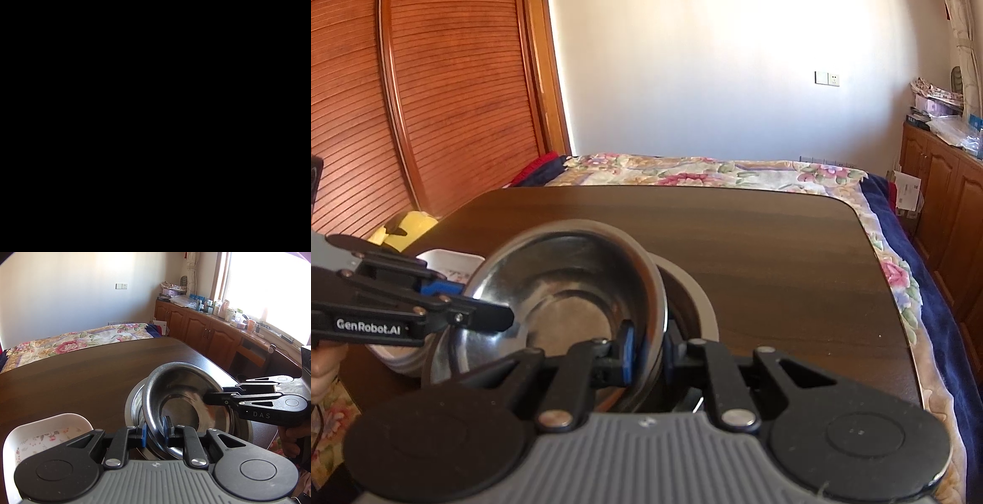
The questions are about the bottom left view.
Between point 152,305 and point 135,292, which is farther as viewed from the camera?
point 152,305

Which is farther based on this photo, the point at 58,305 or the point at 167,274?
the point at 167,274

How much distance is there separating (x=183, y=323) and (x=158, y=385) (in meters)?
1.760

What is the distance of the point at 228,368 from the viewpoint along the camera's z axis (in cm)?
132.0

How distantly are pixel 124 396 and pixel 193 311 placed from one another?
1.609 metres

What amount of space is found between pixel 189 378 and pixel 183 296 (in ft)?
6.865

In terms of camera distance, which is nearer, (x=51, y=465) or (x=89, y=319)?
(x=51, y=465)

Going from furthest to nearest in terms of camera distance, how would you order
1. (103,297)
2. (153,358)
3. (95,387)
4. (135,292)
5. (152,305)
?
(152,305), (135,292), (103,297), (153,358), (95,387)

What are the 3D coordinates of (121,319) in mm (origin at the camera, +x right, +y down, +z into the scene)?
(-525, -901, 2076)

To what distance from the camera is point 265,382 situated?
6.91 inches

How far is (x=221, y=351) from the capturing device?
134.9 cm

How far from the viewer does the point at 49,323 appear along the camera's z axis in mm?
1501

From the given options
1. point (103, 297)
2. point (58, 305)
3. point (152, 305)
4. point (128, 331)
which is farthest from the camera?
point (152, 305)

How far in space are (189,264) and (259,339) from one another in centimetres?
152.2

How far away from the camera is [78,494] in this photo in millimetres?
34

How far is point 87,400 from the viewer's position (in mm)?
240

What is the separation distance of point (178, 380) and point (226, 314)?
1565 mm

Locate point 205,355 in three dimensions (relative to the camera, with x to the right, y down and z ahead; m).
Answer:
(0.558, -0.258, 1.557)

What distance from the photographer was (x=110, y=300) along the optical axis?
5.939ft

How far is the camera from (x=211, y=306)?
1606 mm

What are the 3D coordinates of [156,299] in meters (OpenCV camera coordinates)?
(0.013, -1.301, 2.130)

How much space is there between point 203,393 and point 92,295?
6.807ft

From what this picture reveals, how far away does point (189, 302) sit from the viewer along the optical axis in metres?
1.694
